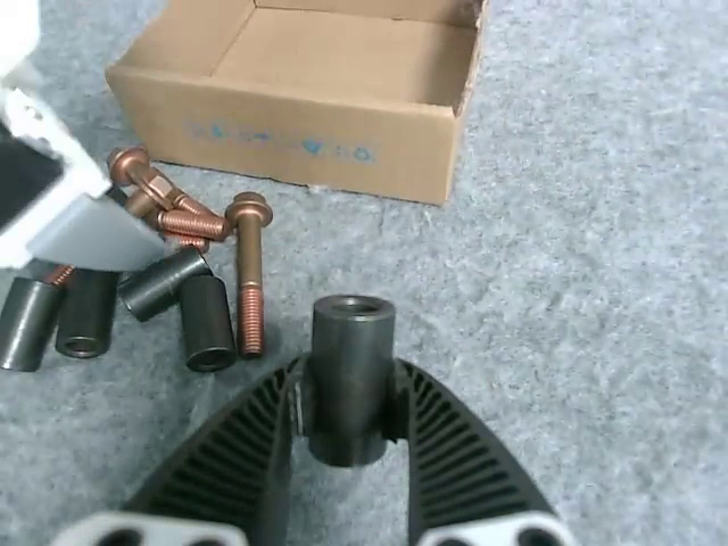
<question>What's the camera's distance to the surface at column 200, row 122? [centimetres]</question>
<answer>around 22.7cm</answer>
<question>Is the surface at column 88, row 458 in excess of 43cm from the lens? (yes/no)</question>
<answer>no</answer>
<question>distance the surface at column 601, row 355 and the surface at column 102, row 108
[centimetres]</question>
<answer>around 28.2cm</answer>
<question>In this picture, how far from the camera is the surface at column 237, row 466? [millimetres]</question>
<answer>around 88mm</answer>
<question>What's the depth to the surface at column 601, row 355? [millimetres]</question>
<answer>around 191mm</answer>
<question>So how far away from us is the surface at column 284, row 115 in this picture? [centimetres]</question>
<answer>around 21.1cm</answer>
